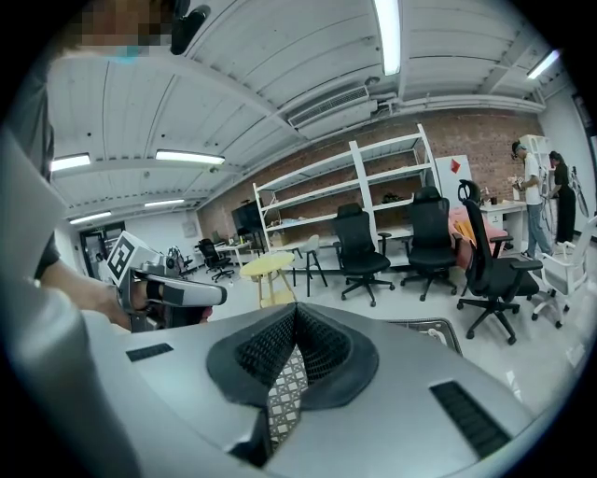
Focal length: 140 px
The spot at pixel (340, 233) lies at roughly 1.827 m from the camera.
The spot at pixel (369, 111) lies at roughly 1.689 m from the camera.
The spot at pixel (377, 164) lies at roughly 2.126 m from the camera.
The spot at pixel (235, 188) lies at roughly 3.954 m from the camera.
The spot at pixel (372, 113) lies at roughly 1.799 m from the camera.
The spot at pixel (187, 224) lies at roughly 5.088 m from the camera.
